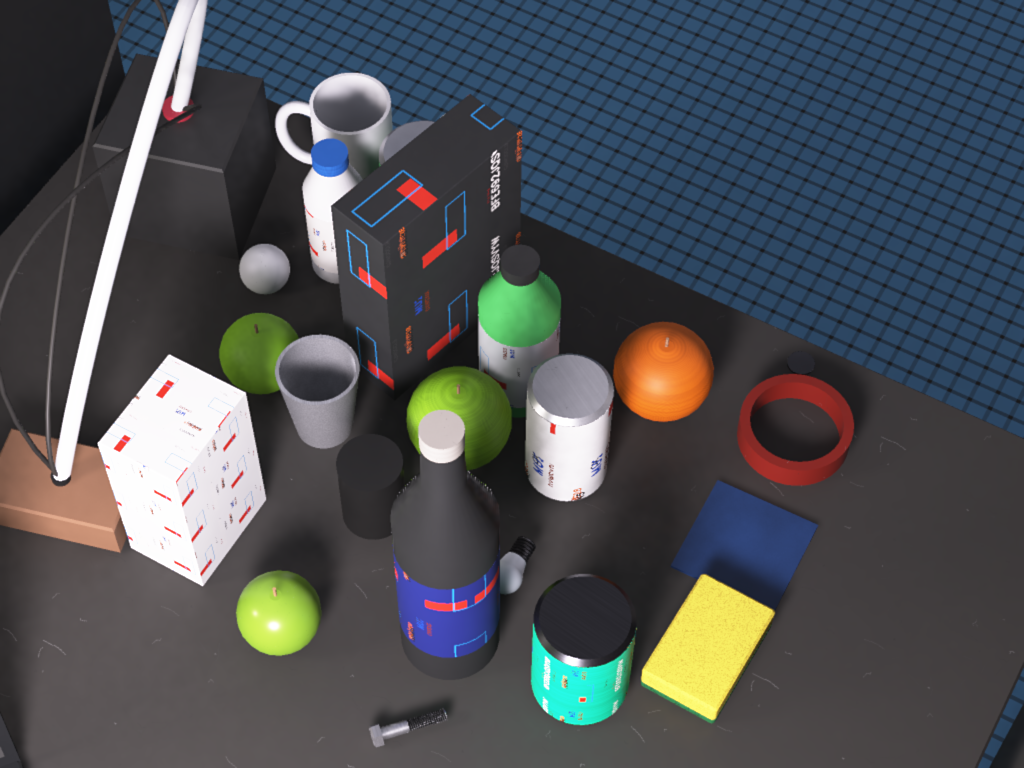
Q: Estimate the distance between the camera and the ball at pixel (264, 269).
a) 0.55 m
b) 0.97 m
c) 1.69 m
A: c
Q: Estimate the distance between the camera and the sponge at pixel (707, 648).
a) 1.51 m
b) 0.55 m
c) 0.91 m
A: a
Q: Estimate the distance between the camera and the spot at (542, 456).
a) 3.19 m
b) 1.56 m
A: b
